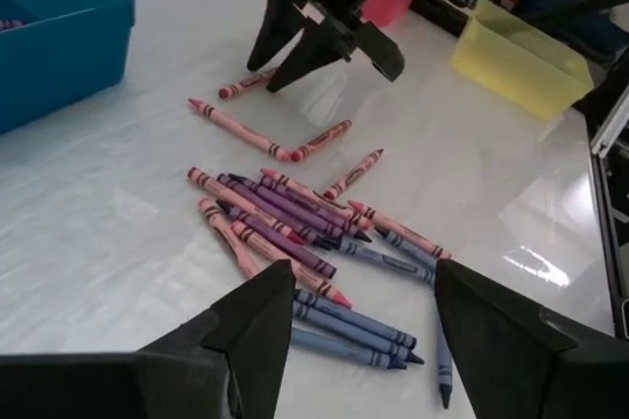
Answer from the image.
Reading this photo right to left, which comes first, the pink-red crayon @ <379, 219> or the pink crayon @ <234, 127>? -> The pink-red crayon.
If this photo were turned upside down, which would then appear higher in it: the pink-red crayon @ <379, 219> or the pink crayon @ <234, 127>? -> The pink-red crayon.
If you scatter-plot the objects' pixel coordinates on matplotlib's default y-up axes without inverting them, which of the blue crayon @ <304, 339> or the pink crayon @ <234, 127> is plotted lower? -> The pink crayon.
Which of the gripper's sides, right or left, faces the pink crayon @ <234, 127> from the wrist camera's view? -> Left.
